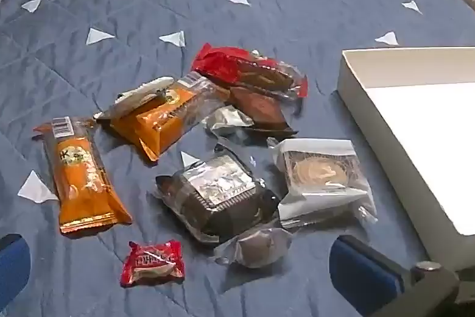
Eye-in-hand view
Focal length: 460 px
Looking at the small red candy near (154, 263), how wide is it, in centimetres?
Just about 2.8cm.
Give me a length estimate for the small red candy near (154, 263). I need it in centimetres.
I'd guess 4.3cm.
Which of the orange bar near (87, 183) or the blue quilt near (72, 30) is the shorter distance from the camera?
The closer one is the orange bar.
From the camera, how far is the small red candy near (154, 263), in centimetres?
31.0cm.
